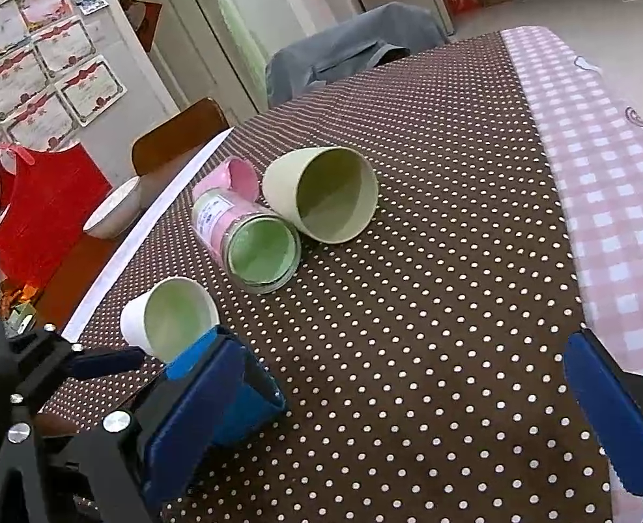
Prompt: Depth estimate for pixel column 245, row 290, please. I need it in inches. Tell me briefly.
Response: 13.0 inches from the camera.

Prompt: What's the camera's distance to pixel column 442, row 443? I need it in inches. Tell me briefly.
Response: Maybe 7.0 inches.

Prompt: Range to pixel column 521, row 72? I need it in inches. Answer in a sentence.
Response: It's roughly 16.3 inches from the lens.

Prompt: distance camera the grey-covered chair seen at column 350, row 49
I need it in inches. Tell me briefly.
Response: Estimated at 35.4 inches.

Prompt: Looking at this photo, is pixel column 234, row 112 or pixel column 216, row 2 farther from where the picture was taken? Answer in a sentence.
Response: Pixel column 234, row 112 is further away.

